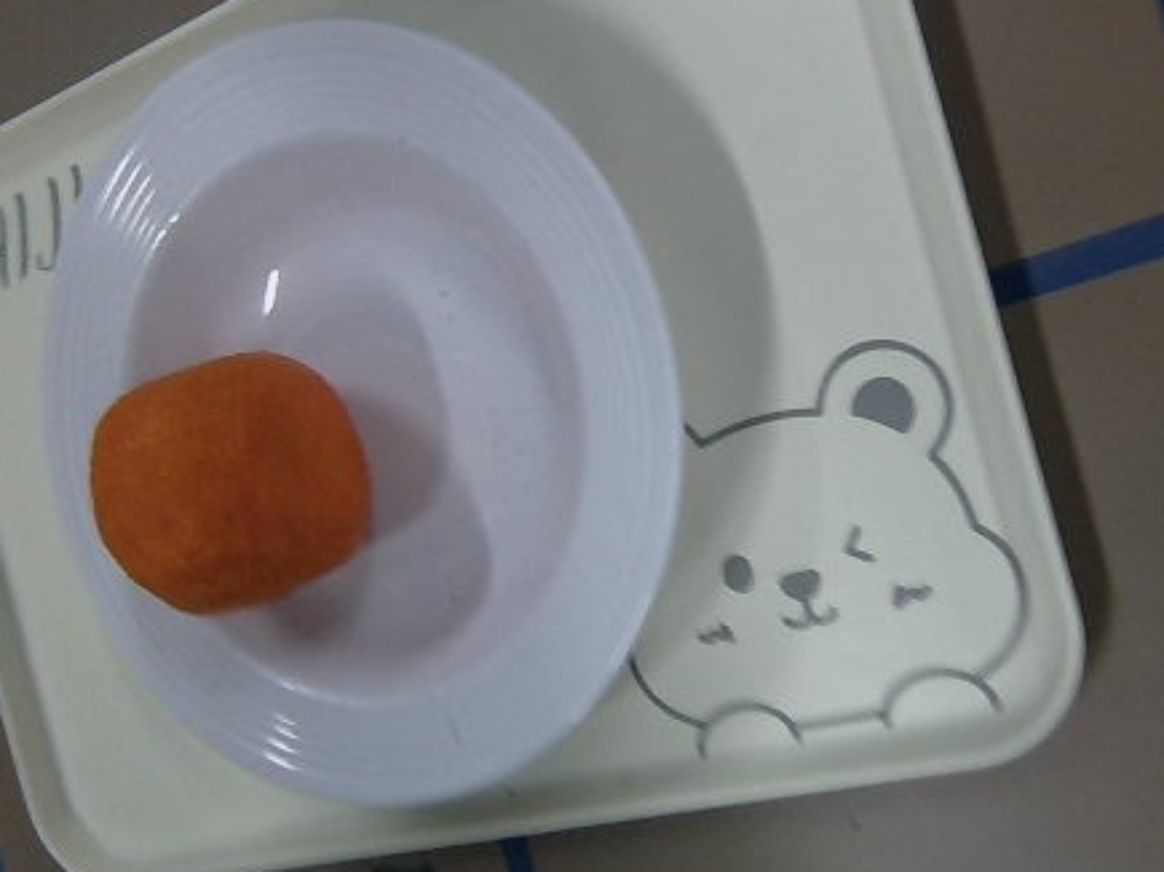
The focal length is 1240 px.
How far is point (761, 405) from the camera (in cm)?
33.1
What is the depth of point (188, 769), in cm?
42.7
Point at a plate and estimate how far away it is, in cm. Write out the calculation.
Location: (341, 193)
Edge pixels: (363, 22), (363, 801)
Span in the image = 801 − 22 = 779 px
Real span ≈ 23.2 cm
Depth = focal length × real span ÷ span in the image = 1240 × 23.2 ÷ 779 = 36.9 cm
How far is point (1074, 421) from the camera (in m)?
0.302
